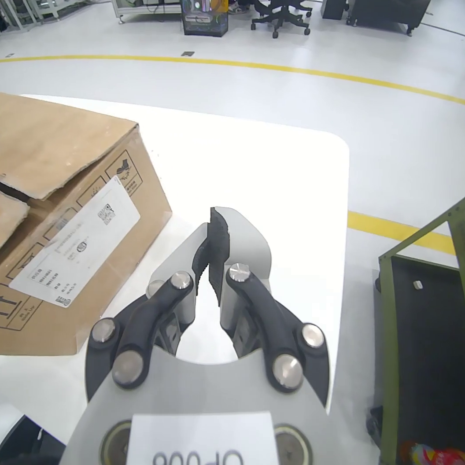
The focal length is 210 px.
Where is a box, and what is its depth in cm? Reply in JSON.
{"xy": [53, 202], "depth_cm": 17.4}
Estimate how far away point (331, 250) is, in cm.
29.9
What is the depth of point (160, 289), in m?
0.083
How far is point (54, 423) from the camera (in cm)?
22.3
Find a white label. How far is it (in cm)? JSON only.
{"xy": [229, 438], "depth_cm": 4.4}
